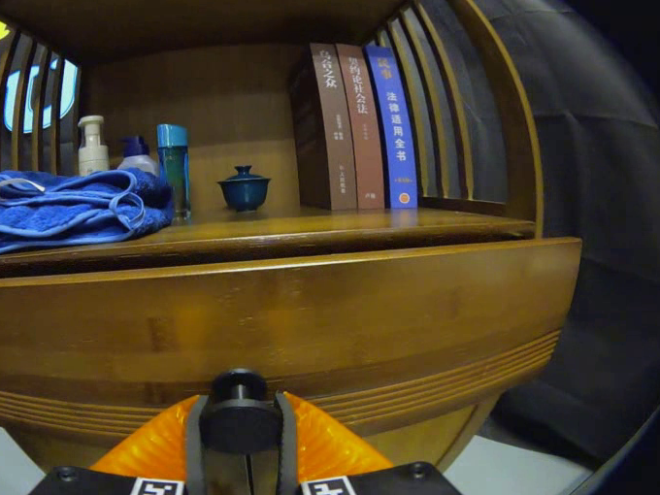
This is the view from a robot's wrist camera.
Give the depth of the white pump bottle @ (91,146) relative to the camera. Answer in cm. Roughly 31.9 centimetres.
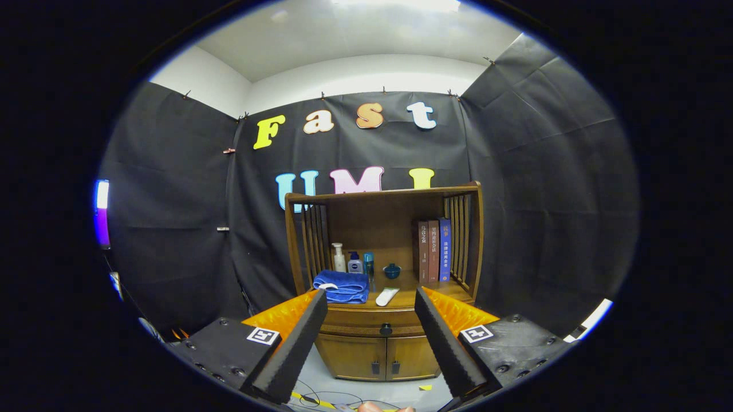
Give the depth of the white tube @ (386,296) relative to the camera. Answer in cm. Roughly 54.9 centimetres.
